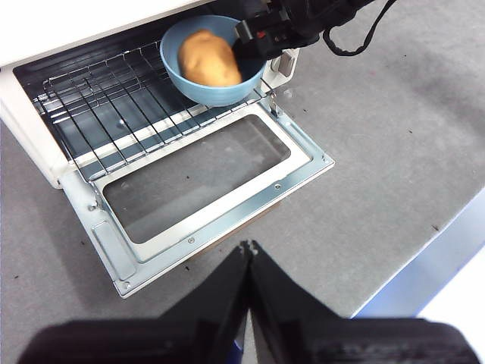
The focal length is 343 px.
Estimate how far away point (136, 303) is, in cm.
37.1
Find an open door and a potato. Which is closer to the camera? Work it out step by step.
Open door: pixel (201, 186), depth ≈ 45.2 cm
Potato: pixel (208, 58), depth ≈ 38.5 cm
Depths: 38.5 < 45.2
Closer to the camera: potato
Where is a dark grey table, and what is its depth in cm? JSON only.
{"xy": [379, 152], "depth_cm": 50.6}
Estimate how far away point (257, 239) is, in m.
0.422
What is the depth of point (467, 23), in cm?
69.7
